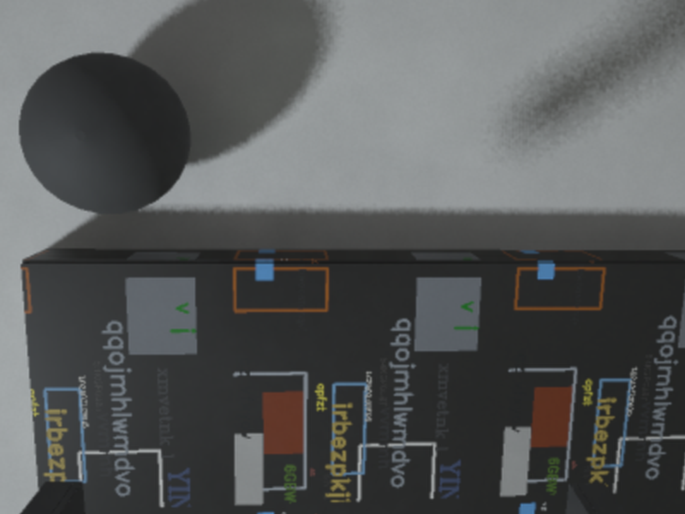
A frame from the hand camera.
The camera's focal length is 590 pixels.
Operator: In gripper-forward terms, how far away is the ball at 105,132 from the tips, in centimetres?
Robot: 4.3 centimetres
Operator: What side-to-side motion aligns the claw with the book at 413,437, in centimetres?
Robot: 2.4 centimetres right
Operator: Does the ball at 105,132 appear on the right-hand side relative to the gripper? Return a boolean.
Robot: false
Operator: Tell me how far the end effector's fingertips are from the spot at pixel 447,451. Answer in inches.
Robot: 3.3 inches
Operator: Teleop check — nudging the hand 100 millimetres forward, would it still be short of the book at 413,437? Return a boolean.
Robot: false
